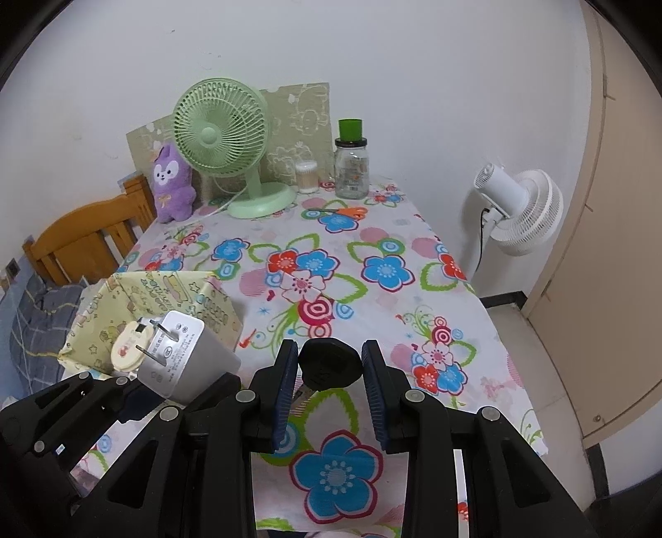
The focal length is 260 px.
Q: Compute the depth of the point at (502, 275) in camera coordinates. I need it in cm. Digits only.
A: 103.1
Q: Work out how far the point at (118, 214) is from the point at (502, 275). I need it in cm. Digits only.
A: 160.5
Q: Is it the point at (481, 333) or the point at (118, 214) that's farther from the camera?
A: point at (118, 214)
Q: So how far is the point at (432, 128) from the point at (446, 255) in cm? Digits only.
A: 43.9
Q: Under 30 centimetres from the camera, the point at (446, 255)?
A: no
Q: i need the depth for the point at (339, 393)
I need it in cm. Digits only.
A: 25.0
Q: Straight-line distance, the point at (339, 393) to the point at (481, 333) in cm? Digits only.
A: 19.9
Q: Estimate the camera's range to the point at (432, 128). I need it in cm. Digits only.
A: 58.5
